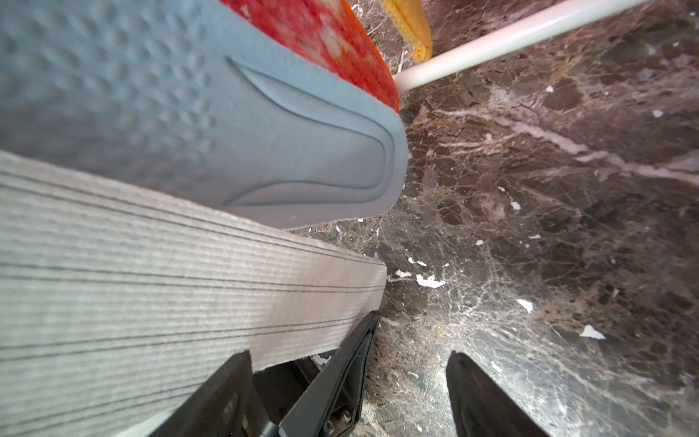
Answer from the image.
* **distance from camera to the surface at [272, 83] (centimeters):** 9.3
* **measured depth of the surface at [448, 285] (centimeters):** 17.2
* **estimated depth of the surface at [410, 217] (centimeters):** 19.5
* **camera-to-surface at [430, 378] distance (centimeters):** 17.5
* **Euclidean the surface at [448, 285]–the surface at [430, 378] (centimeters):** 6.3
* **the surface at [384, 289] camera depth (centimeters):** 20.5
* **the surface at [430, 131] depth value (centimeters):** 18.9
